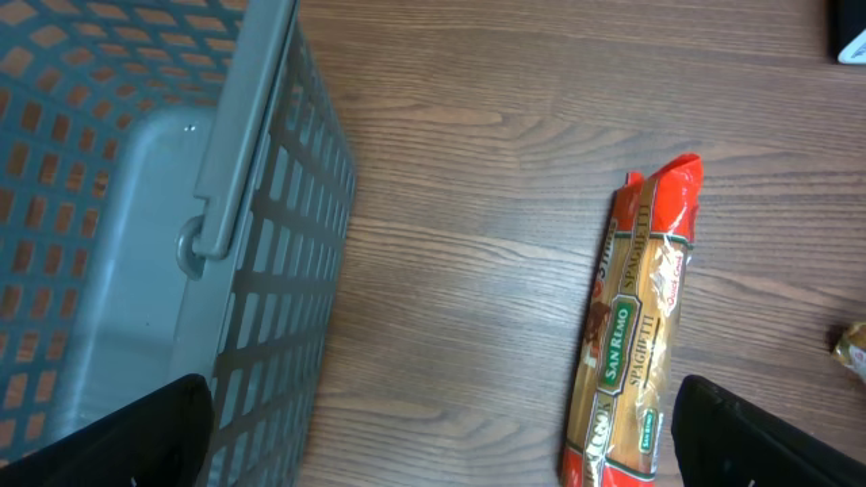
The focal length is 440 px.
Measured left/right from the fingertips, the grey basket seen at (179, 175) sits 0.261 m left.
Along where the gripper points, the separation between its tips and the grey basket is 0.358 m.
